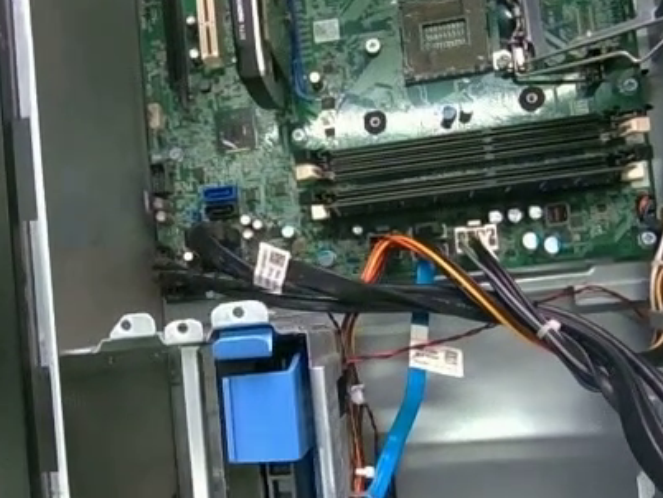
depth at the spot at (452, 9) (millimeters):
342
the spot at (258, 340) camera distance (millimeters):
188
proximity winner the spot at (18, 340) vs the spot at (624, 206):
spot at (18, 340)
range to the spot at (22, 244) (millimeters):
192
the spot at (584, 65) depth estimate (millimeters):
328
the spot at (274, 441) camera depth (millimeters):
189
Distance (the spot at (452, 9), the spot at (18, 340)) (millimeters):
263
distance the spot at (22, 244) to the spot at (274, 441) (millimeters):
97
